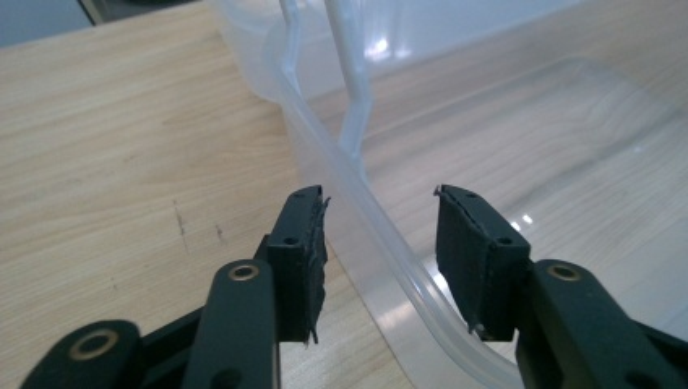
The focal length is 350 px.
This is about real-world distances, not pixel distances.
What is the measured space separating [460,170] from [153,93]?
0.258 metres

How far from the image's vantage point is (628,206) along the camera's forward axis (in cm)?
22.9

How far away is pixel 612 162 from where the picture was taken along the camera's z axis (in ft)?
0.825

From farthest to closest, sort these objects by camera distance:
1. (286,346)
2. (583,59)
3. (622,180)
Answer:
(583,59)
(622,180)
(286,346)

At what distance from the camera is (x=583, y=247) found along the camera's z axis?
0.212 metres

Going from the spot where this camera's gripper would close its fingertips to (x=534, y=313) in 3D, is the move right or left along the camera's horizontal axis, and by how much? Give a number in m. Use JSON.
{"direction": "right", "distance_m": 0.026}

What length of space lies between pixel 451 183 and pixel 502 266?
0.174 meters

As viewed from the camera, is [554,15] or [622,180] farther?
[554,15]

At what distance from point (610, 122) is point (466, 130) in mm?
117

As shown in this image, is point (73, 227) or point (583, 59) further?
point (583, 59)

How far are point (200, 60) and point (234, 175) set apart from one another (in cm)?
14.7

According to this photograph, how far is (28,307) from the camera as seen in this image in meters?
0.191

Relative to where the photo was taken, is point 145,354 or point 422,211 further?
point 422,211

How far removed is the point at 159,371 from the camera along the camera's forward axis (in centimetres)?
6.1

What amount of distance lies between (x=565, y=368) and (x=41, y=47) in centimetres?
45.8

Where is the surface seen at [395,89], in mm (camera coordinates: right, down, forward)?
(44, -88, 299)

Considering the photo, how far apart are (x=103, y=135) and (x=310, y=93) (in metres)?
0.163

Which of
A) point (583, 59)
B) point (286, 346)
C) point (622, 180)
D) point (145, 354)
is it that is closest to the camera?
point (145, 354)

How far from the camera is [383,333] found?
182mm

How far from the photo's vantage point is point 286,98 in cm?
14.6

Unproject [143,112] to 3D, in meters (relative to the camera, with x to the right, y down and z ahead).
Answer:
(-0.161, -0.065, 0.282)

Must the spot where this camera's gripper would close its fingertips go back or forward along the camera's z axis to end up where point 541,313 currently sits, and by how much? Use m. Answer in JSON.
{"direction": "back", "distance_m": 0.049}

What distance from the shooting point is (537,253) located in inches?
8.25

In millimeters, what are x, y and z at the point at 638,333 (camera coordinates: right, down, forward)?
(45, 21, 53)

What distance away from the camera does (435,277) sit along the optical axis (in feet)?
0.656

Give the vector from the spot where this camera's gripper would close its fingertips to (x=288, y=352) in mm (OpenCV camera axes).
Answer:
(-39, 75, 66)

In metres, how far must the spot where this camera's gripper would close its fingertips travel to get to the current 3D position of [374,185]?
0.127
